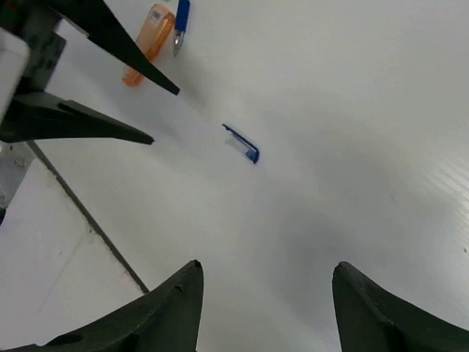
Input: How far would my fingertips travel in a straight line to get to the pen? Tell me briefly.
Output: The separation between the fingertips and the pen measures 31.4 cm.
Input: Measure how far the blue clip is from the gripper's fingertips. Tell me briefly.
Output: The blue clip sits 20.9 cm from the gripper's fingertips.
